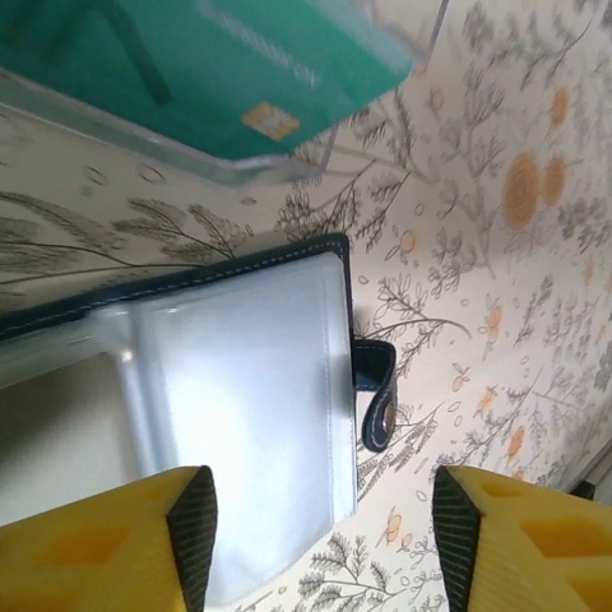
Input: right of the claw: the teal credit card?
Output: No
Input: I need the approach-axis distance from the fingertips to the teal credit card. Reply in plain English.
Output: 33 mm.
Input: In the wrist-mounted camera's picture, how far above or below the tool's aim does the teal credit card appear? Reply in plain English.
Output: Approximately 70 mm up.
